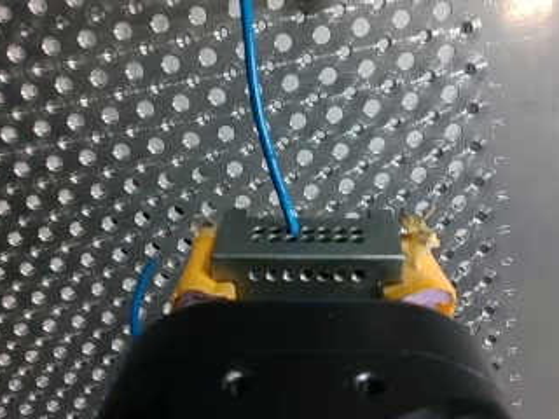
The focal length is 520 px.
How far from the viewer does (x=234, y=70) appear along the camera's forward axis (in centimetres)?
30.4

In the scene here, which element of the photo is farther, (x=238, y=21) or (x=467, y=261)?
(x=467, y=261)

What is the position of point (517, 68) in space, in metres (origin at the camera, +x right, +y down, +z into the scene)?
(0.131, -0.077, 0.286)

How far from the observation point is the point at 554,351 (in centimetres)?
33.7

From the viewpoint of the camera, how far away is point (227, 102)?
0.309 meters

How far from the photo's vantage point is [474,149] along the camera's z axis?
0.995 feet

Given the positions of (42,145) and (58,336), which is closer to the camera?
(42,145)

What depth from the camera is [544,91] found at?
0.288 metres

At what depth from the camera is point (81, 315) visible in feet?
1.193

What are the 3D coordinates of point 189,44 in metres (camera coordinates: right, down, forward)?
(-0.050, -0.092, 0.302)

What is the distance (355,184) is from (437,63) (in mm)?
82

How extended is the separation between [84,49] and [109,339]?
0.189 metres

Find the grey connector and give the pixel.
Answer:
(304, 254)

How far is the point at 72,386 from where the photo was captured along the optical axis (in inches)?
15.05

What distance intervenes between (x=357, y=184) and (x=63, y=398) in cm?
26.3

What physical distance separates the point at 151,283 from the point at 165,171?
0.077 meters

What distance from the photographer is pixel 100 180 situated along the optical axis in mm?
332

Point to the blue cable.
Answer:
[264,131]
